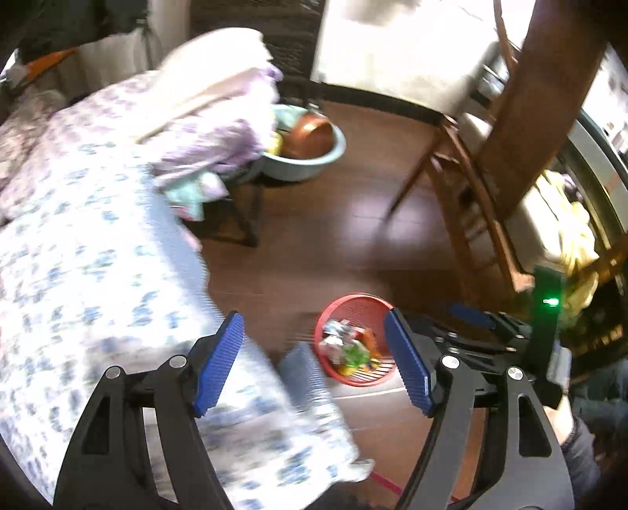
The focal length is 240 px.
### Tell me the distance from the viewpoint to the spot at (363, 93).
Estimated at 122.8 centimeters.

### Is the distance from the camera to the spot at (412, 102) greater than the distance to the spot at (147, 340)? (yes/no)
yes

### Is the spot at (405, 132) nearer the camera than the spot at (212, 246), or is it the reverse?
The spot at (212, 246), I think.

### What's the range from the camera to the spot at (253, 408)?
About 12.9 centimeters from the camera.

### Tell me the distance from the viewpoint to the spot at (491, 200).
Roughly 42.4 centimeters from the viewpoint.

